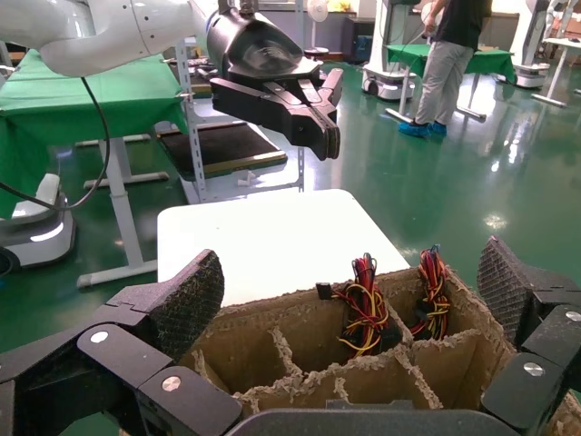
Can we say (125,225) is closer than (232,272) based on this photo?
No

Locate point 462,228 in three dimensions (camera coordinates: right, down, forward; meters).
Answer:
(1.046, 0.063, 2.331)

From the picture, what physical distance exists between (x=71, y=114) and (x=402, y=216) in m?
1.818

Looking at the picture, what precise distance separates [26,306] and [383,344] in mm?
1770

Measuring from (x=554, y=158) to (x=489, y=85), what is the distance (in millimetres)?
2484

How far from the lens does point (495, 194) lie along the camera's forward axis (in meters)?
2.689

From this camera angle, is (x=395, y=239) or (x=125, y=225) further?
(x=395, y=239)

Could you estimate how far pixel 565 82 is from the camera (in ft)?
18.225

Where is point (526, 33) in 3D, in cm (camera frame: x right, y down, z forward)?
(313.6, -246.6, 503.5)

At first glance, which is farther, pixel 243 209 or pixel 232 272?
pixel 243 209

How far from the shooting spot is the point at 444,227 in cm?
234.1

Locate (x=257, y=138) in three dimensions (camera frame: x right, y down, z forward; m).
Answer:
(-0.180, -0.443, 2.238)

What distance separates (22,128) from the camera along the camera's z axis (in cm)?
138.3

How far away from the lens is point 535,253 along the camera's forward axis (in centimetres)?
212.7

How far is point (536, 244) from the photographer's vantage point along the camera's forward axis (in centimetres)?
219.5

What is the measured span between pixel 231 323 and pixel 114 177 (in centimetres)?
132.3

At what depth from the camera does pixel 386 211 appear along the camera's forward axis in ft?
8.193

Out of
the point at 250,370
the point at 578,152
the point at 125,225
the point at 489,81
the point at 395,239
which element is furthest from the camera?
the point at 489,81

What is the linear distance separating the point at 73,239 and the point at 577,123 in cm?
472.0

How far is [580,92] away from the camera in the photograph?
5052 mm

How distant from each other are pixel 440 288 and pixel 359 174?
2.466 m

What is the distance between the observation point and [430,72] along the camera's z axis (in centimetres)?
336.0

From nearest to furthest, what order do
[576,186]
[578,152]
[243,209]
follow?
[243,209] → [576,186] → [578,152]
